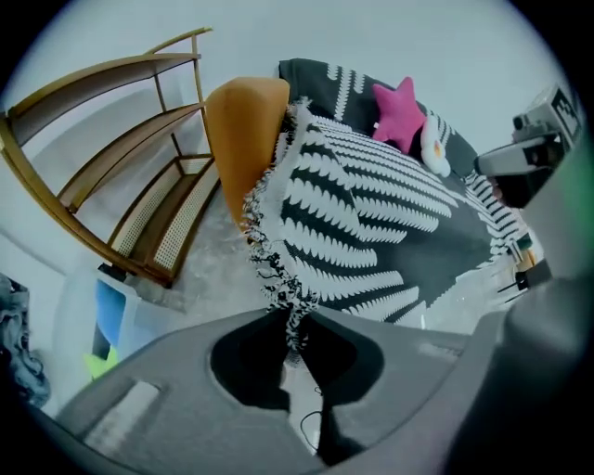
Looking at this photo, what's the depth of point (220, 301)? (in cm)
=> 44.9
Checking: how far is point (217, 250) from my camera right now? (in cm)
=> 55.5
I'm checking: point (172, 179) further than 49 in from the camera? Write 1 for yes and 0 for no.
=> 0
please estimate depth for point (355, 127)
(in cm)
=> 57.8
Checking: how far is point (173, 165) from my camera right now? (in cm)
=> 62.3
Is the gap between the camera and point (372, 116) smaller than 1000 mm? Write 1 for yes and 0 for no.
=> 1
